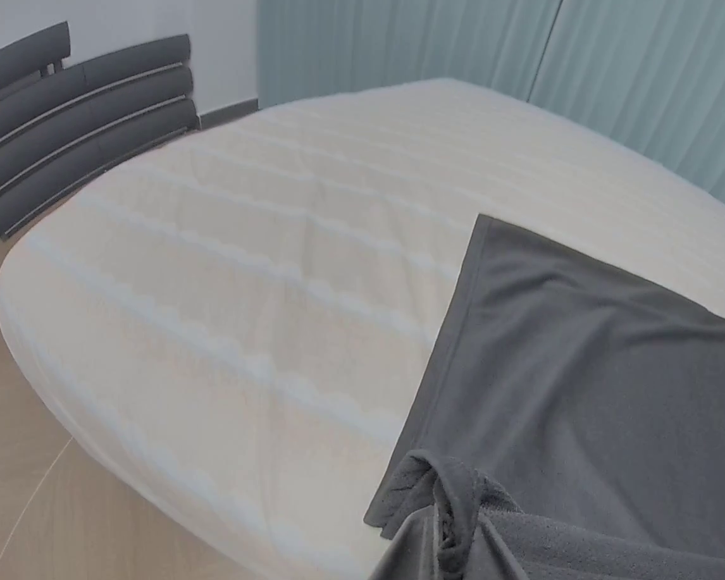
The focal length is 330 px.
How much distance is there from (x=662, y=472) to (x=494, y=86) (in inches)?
66.34

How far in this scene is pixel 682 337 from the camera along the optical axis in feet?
0.737

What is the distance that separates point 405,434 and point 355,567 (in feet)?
0.247

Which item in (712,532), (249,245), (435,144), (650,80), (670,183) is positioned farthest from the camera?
(650,80)

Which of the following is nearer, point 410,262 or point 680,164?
point 410,262

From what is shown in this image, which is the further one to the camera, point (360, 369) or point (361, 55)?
point (361, 55)

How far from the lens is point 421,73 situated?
150.9 centimetres

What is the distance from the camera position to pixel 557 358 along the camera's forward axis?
205 mm

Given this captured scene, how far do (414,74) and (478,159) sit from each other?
4.473ft

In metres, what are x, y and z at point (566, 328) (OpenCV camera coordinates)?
(0.161, 0.027, 0.227)

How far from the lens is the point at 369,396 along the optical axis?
0.618ft

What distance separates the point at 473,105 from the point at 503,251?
28.55 inches

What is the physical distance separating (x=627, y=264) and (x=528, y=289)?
18.6cm

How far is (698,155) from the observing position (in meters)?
0.975

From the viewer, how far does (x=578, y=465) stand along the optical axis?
145mm

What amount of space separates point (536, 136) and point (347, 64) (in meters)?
1.408

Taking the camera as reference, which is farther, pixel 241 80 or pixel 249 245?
pixel 241 80

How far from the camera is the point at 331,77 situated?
177.0cm

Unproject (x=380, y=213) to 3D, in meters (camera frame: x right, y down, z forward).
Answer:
(0.016, -0.077, 0.336)

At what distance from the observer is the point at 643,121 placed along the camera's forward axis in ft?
3.497

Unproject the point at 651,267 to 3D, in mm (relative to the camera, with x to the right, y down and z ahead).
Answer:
(362, -45, 319)

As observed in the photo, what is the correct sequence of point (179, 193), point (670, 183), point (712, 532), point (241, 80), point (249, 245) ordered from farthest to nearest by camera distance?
point (241, 80)
point (670, 183)
point (179, 193)
point (249, 245)
point (712, 532)

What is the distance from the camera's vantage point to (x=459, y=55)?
1.365m
